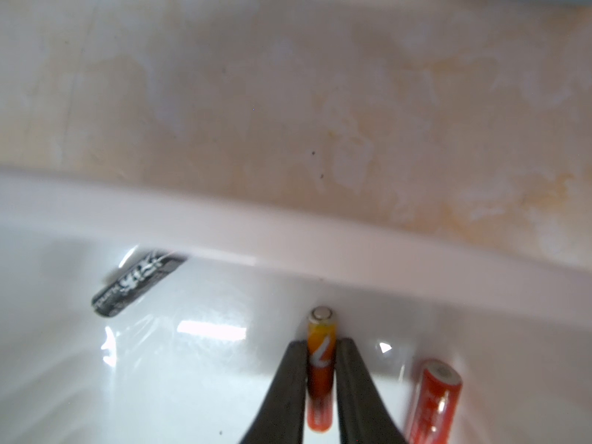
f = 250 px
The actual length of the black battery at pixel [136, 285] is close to 3cm.
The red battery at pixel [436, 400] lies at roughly 9cm from the camera.
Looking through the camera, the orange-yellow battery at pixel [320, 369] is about 8cm away.
